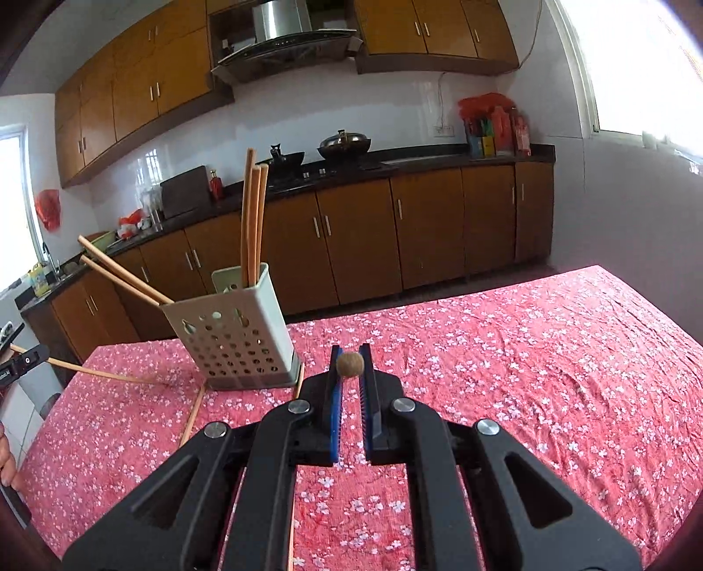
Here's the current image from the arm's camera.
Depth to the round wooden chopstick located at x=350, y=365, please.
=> approximately 9.8 cm
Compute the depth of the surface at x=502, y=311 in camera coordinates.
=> approximately 37.4 cm
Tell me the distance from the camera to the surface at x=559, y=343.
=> approximately 28.3 cm
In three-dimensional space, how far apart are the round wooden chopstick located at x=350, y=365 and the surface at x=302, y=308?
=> approximately 152.6 cm
